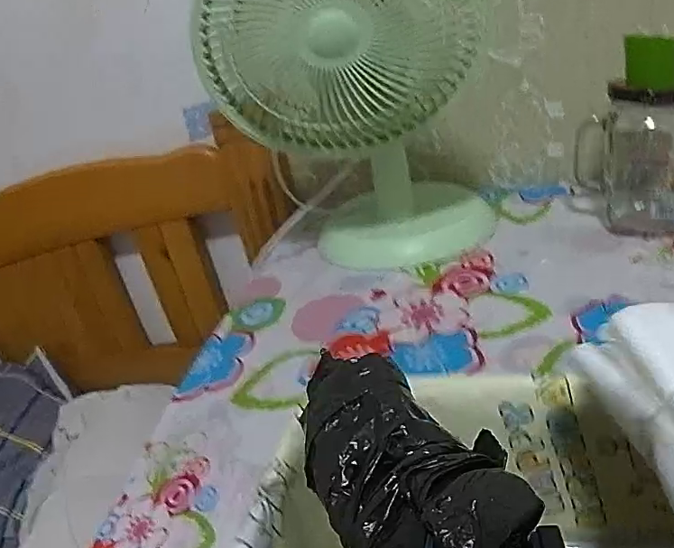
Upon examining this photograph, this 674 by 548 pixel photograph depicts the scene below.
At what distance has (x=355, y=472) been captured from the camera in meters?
0.142

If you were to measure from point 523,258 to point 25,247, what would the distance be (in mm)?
730

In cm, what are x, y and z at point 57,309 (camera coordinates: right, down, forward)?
(-45.9, 3.2, 82.4)

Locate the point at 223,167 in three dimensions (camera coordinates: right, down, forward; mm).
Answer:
(-138, -128, 646)

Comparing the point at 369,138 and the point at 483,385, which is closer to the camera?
the point at 483,385

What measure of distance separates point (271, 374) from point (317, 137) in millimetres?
179

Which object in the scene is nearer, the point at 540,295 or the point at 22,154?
the point at 540,295

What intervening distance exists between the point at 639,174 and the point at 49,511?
613 millimetres

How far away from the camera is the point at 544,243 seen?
48.0 centimetres

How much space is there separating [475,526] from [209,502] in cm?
23.1

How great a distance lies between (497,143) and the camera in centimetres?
59.9

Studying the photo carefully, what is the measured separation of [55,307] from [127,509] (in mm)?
625

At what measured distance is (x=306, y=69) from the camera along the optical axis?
1.231 ft

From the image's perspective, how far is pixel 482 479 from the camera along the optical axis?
111 mm

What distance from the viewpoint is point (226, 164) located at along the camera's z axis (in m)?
0.639

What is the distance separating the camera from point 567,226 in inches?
19.79

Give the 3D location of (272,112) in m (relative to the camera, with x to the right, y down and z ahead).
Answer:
(-0.052, -0.122, 0.407)

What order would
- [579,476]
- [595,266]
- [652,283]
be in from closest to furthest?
1. [579,476]
2. [652,283]
3. [595,266]

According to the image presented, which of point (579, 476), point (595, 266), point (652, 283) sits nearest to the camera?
point (579, 476)

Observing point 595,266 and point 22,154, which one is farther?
point 22,154

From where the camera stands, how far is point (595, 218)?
507 mm

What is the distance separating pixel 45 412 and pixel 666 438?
0.860m

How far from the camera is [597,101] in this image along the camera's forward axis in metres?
0.545
